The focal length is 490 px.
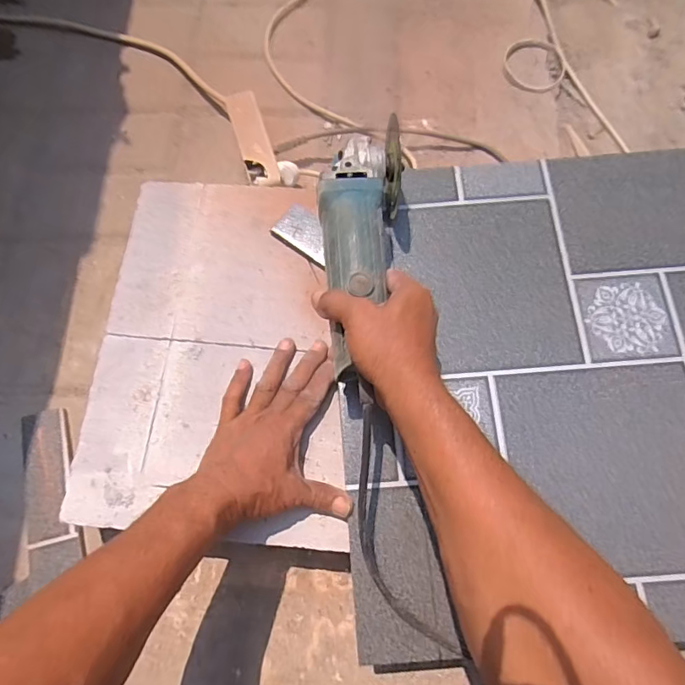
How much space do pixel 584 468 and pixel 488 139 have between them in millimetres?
463

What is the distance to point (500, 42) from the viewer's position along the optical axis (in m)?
0.75

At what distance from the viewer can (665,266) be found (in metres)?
0.52

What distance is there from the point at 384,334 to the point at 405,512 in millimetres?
185

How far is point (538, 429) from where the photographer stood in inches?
18.80

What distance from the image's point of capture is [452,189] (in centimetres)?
55.9

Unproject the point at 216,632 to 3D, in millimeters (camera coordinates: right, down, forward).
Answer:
(-133, 307, 513)

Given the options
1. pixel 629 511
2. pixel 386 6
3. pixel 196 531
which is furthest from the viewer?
pixel 386 6

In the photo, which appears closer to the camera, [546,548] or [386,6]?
[546,548]

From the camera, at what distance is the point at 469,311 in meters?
0.52

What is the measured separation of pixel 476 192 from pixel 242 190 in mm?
279

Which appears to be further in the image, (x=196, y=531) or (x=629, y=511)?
(x=629, y=511)

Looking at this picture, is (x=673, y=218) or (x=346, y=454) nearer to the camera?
(x=346, y=454)

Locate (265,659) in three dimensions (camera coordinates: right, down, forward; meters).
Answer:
(-0.081, 0.331, 0.508)

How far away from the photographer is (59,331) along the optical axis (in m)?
0.62

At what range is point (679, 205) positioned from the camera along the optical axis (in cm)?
54.1

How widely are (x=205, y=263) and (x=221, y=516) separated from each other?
11.67 inches

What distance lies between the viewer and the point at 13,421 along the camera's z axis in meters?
0.58

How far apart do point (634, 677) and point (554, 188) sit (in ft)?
1.57

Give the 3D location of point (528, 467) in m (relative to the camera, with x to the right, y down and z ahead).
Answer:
(0.179, 0.120, 0.468)

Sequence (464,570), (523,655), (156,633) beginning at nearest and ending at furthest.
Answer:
(523,655)
(464,570)
(156,633)

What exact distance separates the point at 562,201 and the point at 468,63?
32.9cm

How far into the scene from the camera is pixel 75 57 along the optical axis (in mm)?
774
